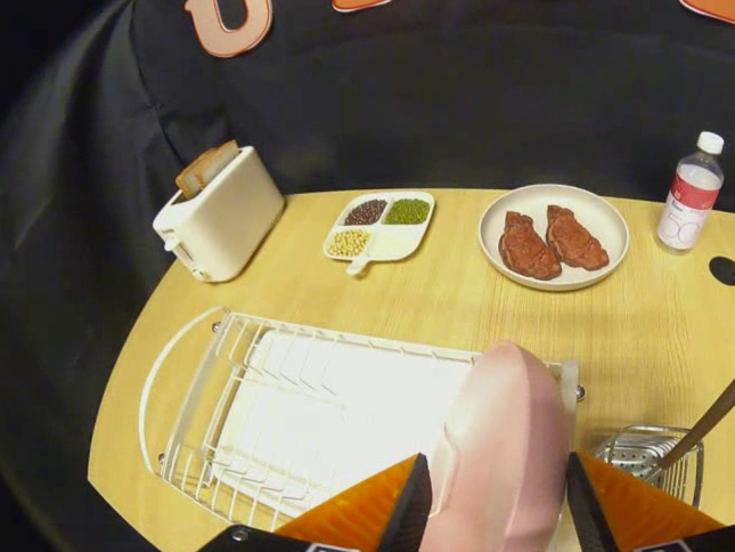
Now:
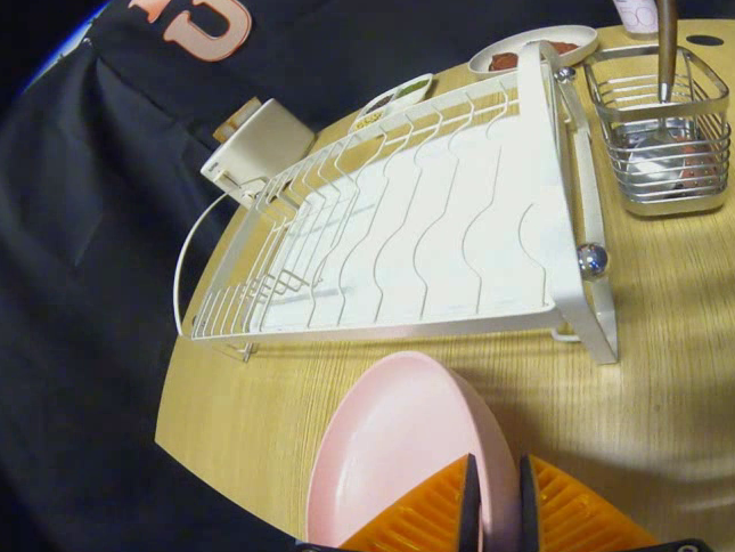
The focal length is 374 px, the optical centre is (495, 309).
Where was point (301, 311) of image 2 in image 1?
[258, 481]
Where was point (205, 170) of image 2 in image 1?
[160, 229]
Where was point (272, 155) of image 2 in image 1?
[234, 232]
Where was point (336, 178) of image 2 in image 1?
[299, 316]
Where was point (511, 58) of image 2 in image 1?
[525, 231]
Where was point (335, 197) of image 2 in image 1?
[296, 351]
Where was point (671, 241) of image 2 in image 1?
out of view
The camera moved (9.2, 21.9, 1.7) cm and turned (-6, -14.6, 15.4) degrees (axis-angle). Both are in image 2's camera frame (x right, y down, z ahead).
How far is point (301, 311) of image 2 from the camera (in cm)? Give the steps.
Same point in image 1: (258, 481)
Lens distortion: too large to triangulate
Estimated depth ≈ 34.7 cm
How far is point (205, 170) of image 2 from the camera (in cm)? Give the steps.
Same point in image 1: (160, 229)
Lens distortion: too large to triangulate
Estimated depth ≈ 46.8 cm
